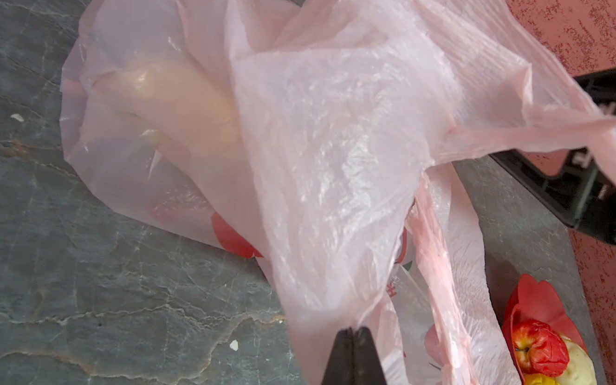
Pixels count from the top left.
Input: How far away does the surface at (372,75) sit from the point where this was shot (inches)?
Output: Its depth is about 4.1 inches.
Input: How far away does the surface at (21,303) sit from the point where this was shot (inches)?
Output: Its depth is about 7.5 inches.
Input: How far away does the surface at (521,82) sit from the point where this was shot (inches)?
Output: Its depth is about 4.2 inches.
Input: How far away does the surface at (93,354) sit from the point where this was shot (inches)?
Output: Its depth is about 7.8 inches.
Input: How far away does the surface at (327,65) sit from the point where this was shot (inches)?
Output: Its depth is about 3.9 inches.
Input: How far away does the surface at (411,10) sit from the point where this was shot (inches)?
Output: Its depth is about 4.4 inches.
